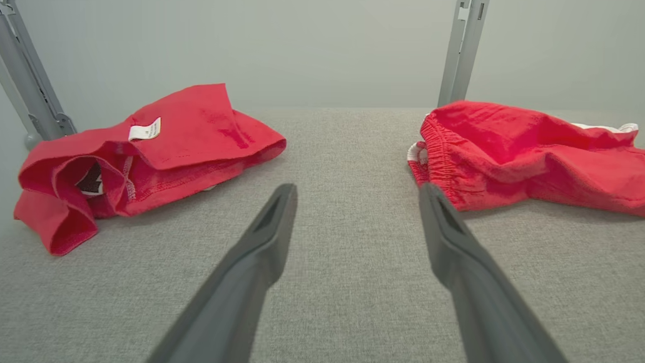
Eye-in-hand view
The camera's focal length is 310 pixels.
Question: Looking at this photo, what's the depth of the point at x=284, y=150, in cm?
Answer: 36.0 centimetres.

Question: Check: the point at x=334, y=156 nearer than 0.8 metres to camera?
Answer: Yes.

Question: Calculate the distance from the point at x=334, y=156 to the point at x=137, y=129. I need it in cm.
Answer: 19.8 centimetres.

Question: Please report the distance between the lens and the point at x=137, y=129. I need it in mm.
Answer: 307 millimetres.

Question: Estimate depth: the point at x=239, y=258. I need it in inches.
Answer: 2.9 inches.

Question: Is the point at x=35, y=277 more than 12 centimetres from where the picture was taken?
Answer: Yes.

